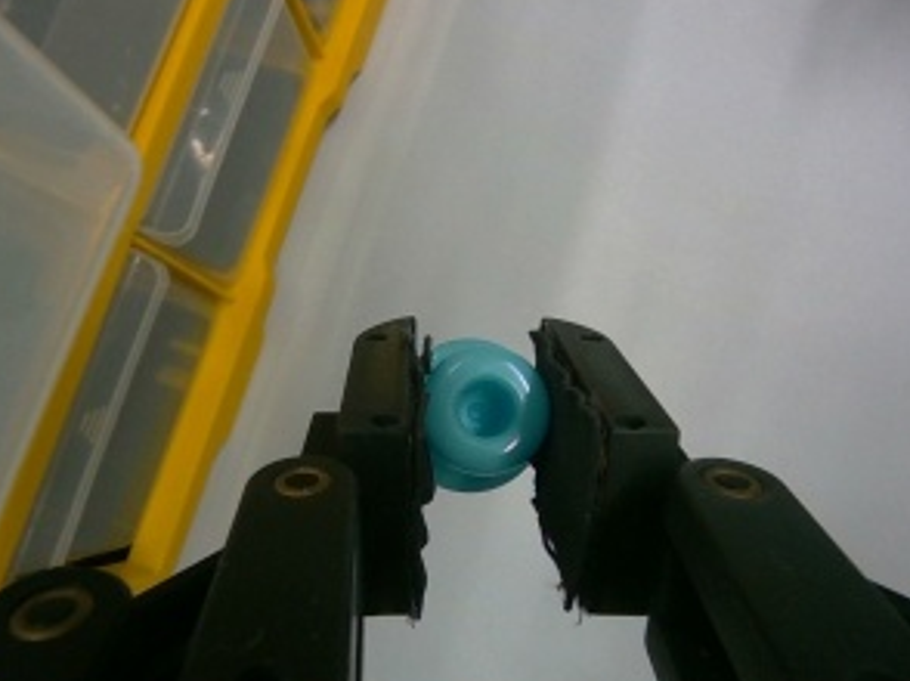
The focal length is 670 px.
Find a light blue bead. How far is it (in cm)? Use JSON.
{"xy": [490, 410], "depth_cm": 9.7}
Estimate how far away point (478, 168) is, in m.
0.319
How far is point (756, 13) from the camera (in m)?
0.313
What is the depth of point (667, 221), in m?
0.302
